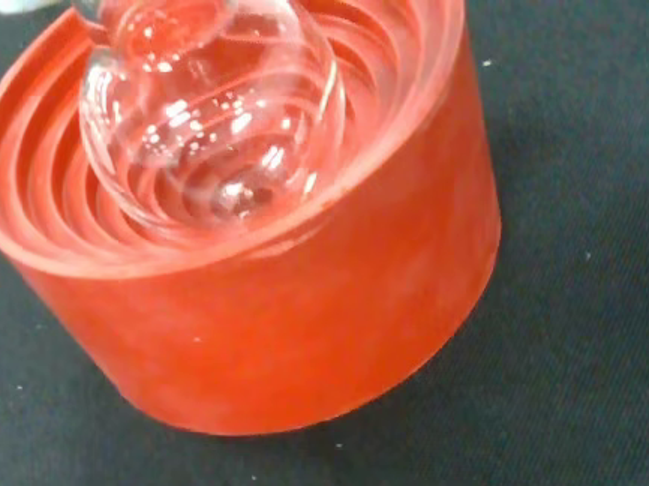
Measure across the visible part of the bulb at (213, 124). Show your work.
True span: about 4.8 cm
Endpoints: (80, 124), (343, 124)
Span in the image = 343 - 80 = 263 px
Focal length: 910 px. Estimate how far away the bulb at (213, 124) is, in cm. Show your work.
Distance = focal length * true span / span in the image = 910 * 4.8 / 263 = 16.6 cm
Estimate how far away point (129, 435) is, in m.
0.19
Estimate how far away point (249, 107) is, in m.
0.16
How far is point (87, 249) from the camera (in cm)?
16.5
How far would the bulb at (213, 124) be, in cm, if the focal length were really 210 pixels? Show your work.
Distance = focal length * true span / span in the image = 210 * 4.8 / 263 = 3.8 cm
